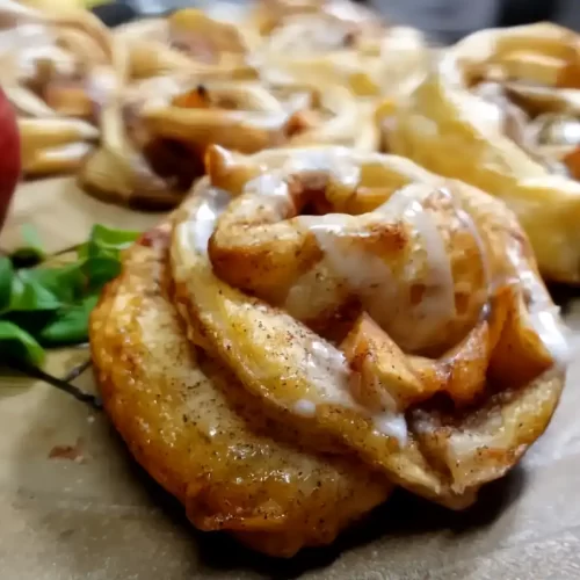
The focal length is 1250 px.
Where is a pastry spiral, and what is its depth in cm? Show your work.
Position in the image: (331, 338)
Endpoints: (94, 348), (560, 327)
Apparent size = √((560 − 94)² + (348 − 327)²) = 466 px
Real size ≈ 8.6 cm
Distance from the camera = focal length × real size / apparent size = 1250 × 8.6 / 466 = 23.1 cm
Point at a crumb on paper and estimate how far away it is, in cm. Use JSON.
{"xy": [69, 452], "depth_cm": 24.1}
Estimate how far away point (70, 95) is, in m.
0.387
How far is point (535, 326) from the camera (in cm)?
23.5
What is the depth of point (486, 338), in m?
0.233
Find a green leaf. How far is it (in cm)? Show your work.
Position in the image: (106, 243)
Endpoints: (77, 251), (139, 233)
Apparent size = √((139 − 77)² + (251 − 233)²) = 65 px
Real size ≈ 1.5 cm
Distance from the camera = focal length × real size / apparent size = 1250 × 1.5 / 65 = 28.8 cm
